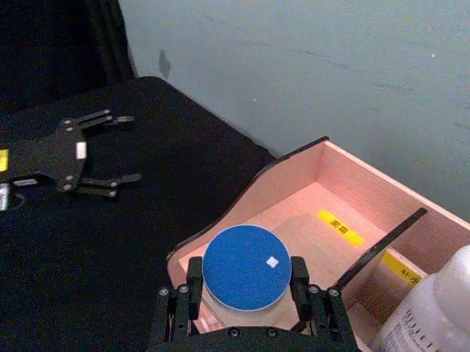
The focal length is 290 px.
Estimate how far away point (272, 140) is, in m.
0.49
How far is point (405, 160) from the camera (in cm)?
31.6
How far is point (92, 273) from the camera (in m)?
0.34
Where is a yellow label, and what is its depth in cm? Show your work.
Position in the image: (343, 230)
Endpoints: (319, 211), (361, 244)
Span in pixels = sqrt((361 - 319)^2 + (244 - 211)^2) = 53 px
True span: about 4.8 cm
Distance = focal length * true span / span in pixels = 290 * 4.8 / 53 = 26.3 cm
